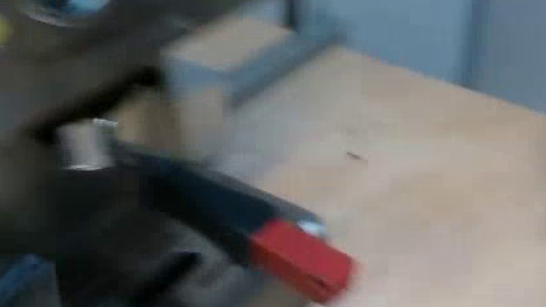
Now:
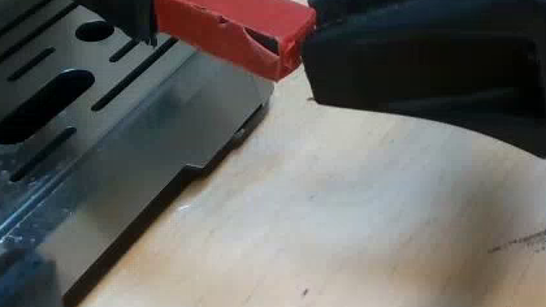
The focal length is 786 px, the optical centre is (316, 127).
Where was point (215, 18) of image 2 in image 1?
[286, 261]
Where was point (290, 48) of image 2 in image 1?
[334, 287]
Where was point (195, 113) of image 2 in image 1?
[272, 291]
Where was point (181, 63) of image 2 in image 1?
hidden
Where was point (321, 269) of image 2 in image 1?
out of view
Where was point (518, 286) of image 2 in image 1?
out of view
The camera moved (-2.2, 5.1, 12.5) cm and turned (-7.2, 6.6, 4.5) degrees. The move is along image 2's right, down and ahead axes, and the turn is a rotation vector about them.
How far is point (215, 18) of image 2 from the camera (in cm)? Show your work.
In image 1: (286, 261)
Lens distortion: small
With the camera's turn undone = (286, 261) rotated by (7.2, -6.6, -4.5) degrees = (202, 167)
Shift in y = 167 − 18 = 149 px
Pixels from centre = 167 − 127 = 40 px
Depth = (focal length × move down − pixels from centre × move ahead) ÷ shift = (786 × 5.1 − 40 × 12.5) ÷ 149 = (4008.6 − 500) ÷ 149 = 3508.6 ÷ 149 = 23.5 cm
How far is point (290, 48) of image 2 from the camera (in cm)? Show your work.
In image 1: (334, 287)
Lens distortion: small
With the camera's turn undone = (334, 287) rotated by (7.2, -6.6, -4.5) degrees = (252, 188)
Shift in y = 188 − 48 = 140 px
Pixels from centre = 188 − 127 = 61 px
Depth = (focal length × move down − pixels from centre × move ahead) ÷ shift = (786 × 5.1 − 61 × 12.5) ÷ 140 = (4008.6 − 762.5) ÷ 140 = 3246.1 ÷ 140 = 23.2 cm
